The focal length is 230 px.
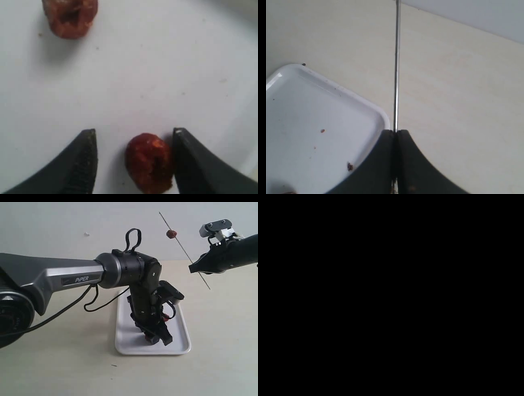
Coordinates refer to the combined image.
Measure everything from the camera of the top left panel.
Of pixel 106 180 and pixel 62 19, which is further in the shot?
pixel 106 180

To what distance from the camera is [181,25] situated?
0.112m

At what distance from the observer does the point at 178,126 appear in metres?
0.125

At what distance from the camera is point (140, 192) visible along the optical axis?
13.6 centimetres

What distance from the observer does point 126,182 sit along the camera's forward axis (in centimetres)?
13.4

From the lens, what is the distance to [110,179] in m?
0.133

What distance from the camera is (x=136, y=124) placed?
0.125m

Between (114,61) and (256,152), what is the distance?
92 mm

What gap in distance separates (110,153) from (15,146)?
52 mm

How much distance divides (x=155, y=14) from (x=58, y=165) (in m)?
0.080

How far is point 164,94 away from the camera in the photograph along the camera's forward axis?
0.121 meters

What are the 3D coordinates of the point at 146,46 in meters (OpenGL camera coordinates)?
(0.009, 0.026, -0.114)

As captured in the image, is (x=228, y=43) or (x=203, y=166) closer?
(x=203, y=166)

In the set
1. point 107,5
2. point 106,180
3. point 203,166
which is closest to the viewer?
point 203,166

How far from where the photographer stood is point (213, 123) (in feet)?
0.409

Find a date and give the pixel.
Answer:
[149, 163]

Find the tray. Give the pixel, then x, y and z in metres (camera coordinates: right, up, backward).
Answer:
(169, 54), at (0.021, 0.022, -0.115)

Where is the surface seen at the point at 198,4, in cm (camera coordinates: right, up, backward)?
(3.4, 4.5, -11.0)
